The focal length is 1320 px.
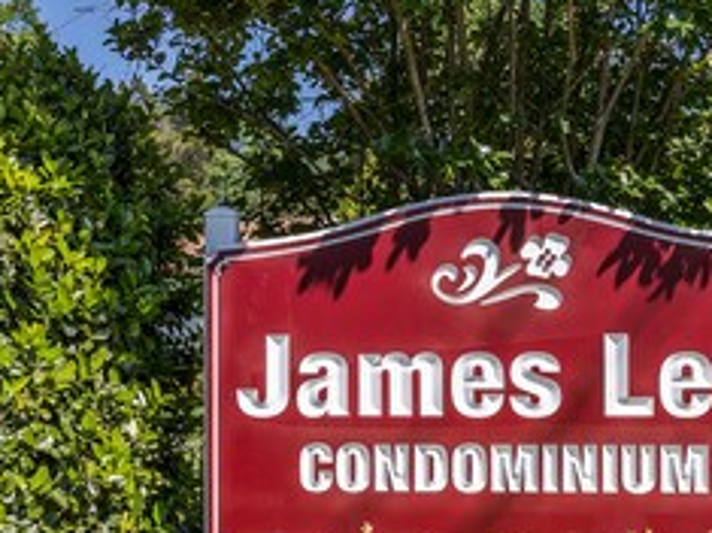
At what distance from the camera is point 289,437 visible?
5243 mm

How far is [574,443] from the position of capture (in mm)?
5187

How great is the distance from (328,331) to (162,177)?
3.40ft

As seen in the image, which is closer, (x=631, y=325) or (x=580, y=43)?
(x=631, y=325)

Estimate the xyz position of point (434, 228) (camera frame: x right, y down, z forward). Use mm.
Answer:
(323, -148, 5372)

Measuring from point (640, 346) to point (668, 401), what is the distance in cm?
25

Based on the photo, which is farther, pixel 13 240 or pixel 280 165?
pixel 280 165

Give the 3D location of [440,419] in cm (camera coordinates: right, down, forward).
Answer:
(34, 61, 523)

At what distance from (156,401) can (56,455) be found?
52 cm

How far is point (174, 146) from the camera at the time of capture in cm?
694

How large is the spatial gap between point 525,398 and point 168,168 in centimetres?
185

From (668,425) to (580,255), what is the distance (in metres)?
0.77

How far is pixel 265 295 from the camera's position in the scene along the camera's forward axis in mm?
5344

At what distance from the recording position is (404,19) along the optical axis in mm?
6169

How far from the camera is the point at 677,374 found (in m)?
5.21

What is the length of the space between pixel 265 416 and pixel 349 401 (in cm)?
34

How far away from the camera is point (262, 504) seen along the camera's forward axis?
17.0 feet

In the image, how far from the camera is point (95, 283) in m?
5.08

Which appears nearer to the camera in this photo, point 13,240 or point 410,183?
point 13,240

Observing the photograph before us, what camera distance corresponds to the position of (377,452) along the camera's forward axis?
5235 millimetres

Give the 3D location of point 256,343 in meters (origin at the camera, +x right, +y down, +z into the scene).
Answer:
(-0.40, 0.31, 5.31)
